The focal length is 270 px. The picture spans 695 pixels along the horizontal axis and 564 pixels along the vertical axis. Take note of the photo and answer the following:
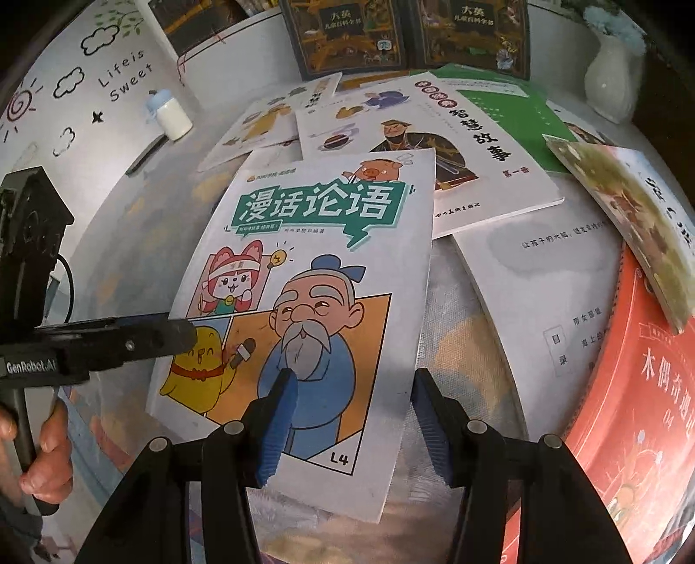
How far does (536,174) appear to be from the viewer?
135 mm

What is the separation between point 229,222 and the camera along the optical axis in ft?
0.641

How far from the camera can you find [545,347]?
10.4 cm

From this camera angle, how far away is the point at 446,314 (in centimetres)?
12.8

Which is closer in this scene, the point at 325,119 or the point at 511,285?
the point at 511,285

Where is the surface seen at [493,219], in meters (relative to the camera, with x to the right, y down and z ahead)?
(0.084, -0.050, 0.136)

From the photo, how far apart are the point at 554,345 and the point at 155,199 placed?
1.439 feet

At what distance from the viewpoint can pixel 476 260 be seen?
130 mm

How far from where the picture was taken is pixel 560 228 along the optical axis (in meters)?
0.124

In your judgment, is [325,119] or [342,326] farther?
[325,119]

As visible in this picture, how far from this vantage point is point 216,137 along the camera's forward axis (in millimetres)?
318

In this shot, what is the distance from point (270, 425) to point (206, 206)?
0.225 m

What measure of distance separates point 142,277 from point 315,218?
188mm

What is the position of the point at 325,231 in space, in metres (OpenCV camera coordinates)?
(-0.015, -0.045, 0.161)

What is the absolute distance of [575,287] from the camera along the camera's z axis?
0.109 m

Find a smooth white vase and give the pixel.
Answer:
(608, 83)

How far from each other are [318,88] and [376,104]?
150 millimetres

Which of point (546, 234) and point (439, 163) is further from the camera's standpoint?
point (439, 163)
